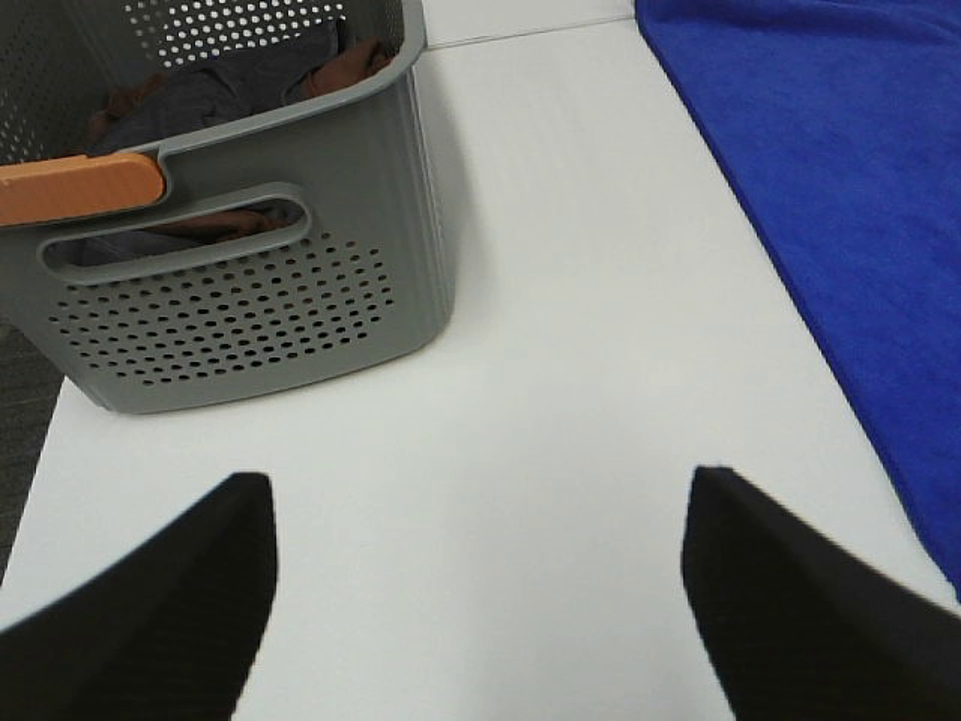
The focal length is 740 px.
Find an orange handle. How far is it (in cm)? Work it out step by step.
Location: (75, 188)
Edges: (76, 157), (84, 216)
Size in pixels = √((84 − 76)² + (216 − 157)²) = 60 px
Physical size ≈ 2.5 cm
Distance from the camera = focal length × physical size / size in pixels = 740 × 2.5 / 60 = 30.8 cm
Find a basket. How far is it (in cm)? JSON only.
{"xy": [241, 286], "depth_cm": 37.6}
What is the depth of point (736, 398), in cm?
42.1
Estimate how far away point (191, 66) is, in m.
0.568
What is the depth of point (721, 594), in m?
0.106
